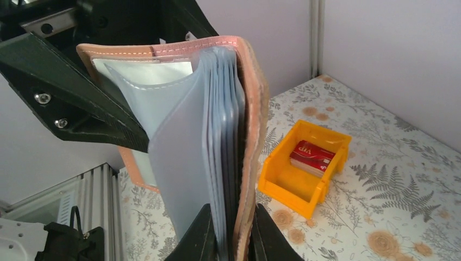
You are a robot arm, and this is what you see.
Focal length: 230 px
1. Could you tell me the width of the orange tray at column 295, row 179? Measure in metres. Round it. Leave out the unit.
0.12
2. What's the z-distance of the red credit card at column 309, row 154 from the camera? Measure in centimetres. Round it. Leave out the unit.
51
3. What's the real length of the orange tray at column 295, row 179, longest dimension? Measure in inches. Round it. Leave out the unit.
7
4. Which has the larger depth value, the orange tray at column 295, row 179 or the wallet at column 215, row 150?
orange tray
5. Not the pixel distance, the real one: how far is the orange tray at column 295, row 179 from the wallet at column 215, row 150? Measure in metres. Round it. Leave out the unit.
0.48
